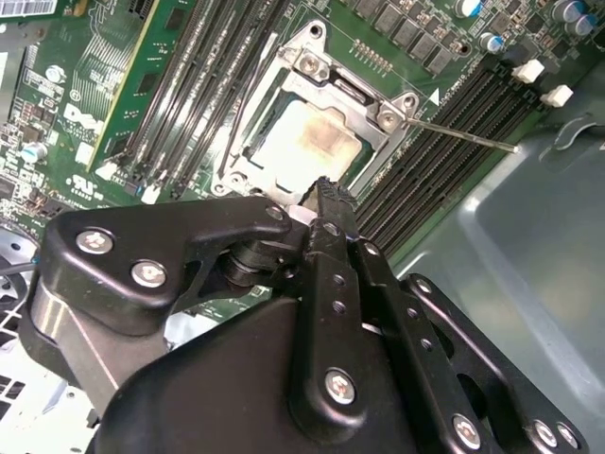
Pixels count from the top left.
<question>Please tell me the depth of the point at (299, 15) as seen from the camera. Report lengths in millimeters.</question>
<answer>163 mm</answer>
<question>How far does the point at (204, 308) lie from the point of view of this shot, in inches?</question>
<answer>10.2 in</answer>
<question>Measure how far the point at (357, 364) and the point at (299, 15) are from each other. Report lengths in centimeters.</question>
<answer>15.1 cm</answer>
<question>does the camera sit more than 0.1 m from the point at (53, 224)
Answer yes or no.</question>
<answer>No</answer>
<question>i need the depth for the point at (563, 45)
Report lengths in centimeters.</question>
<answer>17.1 cm</answer>
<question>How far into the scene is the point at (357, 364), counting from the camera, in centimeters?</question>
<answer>6.9 cm</answer>
